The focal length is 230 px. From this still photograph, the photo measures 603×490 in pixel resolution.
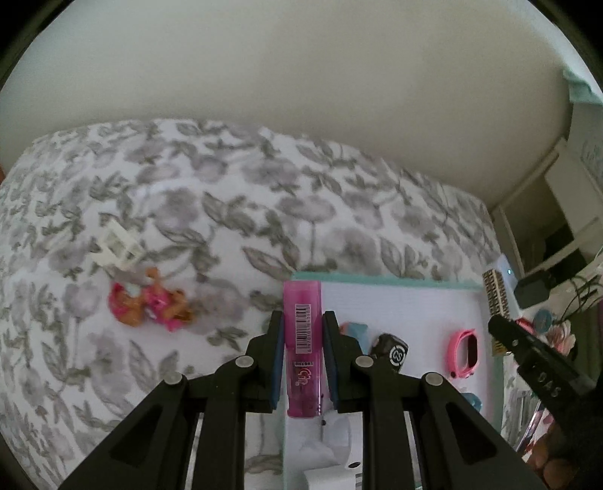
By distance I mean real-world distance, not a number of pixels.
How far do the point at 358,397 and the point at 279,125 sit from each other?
0.416m

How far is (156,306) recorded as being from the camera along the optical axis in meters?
0.170

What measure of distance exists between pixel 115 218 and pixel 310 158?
28.2cm

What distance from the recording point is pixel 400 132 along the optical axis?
345mm

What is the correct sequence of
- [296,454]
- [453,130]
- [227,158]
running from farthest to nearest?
1. [453,130]
2. [227,158]
3. [296,454]

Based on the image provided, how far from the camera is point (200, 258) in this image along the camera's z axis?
220 mm

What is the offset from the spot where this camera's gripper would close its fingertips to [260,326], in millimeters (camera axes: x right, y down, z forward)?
(-37, 27, 75)

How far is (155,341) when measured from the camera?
177 millimetres

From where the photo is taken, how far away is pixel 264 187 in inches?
10.86

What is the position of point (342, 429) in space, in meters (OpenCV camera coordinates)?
(0.039, 0.159, 0.171)

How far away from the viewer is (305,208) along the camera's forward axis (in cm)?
27.4

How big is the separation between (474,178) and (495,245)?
0.527 feet

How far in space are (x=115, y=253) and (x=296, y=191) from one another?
22.4 cm

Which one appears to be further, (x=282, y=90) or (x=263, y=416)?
(x=282, y=90)

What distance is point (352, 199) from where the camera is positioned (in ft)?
0.971

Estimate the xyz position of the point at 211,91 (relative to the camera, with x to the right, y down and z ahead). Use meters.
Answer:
(-0.155, -0.292, 0.304)

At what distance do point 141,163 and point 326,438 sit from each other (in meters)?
0.411

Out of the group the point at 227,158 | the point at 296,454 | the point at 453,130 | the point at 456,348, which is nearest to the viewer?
the point at 296,454

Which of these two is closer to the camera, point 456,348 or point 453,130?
point 456,348

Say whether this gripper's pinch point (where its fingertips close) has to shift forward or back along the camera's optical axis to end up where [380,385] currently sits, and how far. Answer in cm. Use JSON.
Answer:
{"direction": "back", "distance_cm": 6.8}

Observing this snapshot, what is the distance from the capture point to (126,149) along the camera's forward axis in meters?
0.269

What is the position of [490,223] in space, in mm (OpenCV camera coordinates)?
(409, -76, 371)

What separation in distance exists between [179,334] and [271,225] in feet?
0.482

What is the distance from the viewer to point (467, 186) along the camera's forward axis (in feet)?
1.346

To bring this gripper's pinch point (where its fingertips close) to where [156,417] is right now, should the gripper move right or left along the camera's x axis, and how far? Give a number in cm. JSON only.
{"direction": "left", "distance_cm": 4.4}

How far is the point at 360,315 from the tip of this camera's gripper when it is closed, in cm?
11.3

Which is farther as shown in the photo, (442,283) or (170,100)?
(170,100)
